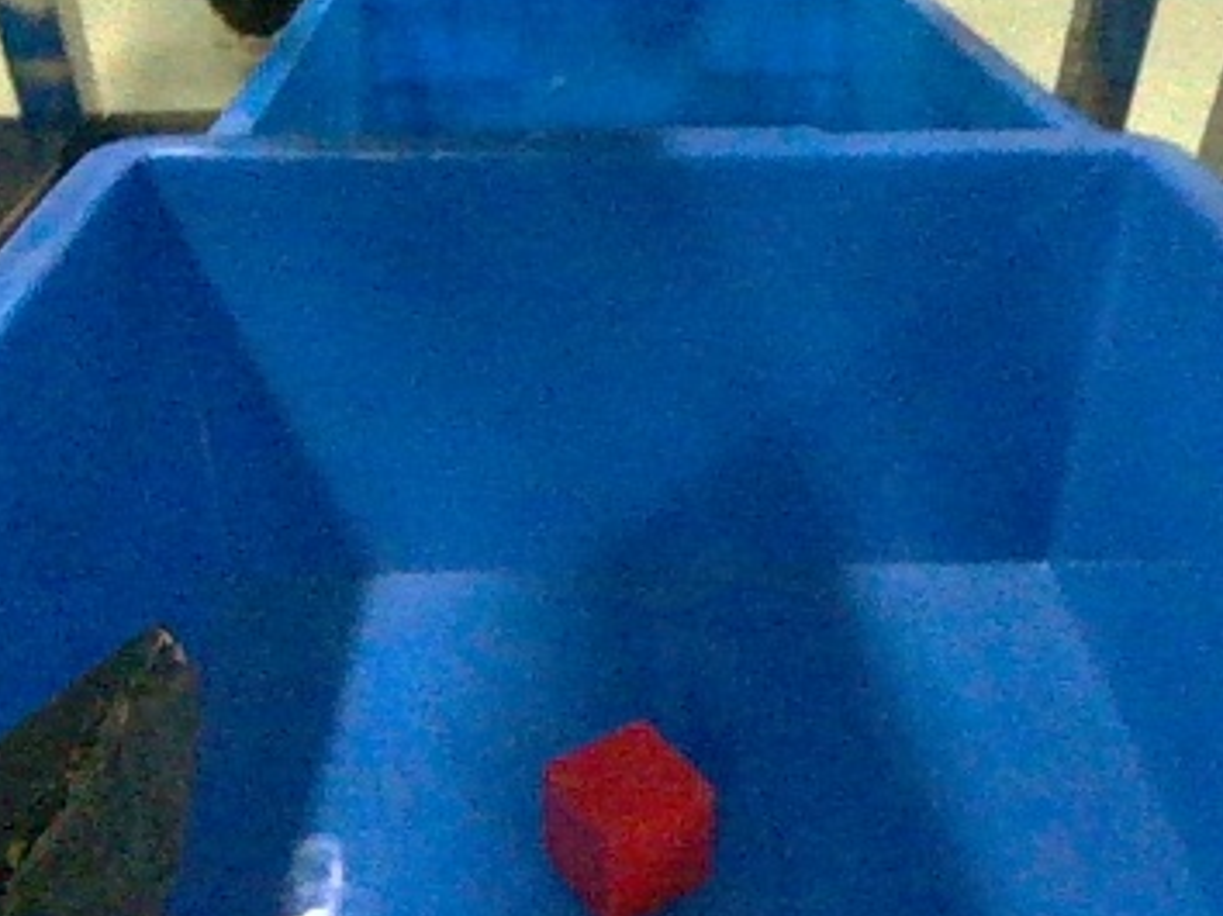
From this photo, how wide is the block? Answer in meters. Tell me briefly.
About 0.050m.
